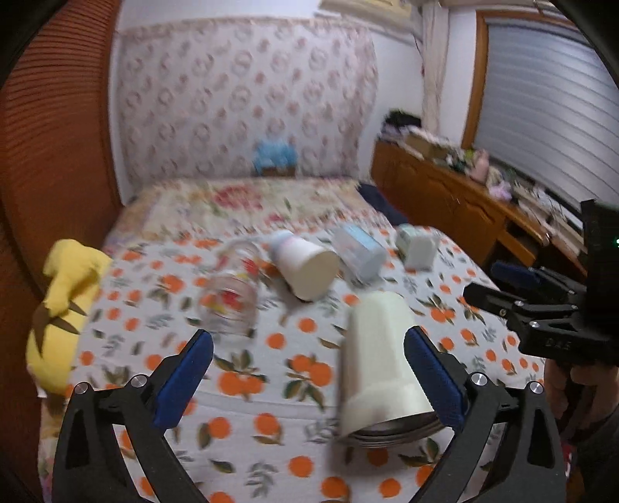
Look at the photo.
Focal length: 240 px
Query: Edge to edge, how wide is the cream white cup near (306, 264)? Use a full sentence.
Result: The true width of the cream white cup near (306, 264) is 5.8 centimeters.
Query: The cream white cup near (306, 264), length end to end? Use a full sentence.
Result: The estimate for the length of the cream white cup near (306, 264) is 8.9 centimeters.
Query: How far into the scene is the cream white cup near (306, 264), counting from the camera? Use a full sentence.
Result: From the viewpoint of this photo, the cream white cup near (306, 264) is 26.4 centimeters away.
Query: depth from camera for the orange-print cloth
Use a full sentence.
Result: The distance between the lens and the orange-print cloth is 16.2 centimeters.
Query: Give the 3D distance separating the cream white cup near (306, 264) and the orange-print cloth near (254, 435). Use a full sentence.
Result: A straight line from the cream white cup near (306, 264) to the orange-print cloth near (254, 435) would be 18.4 centimeters long.
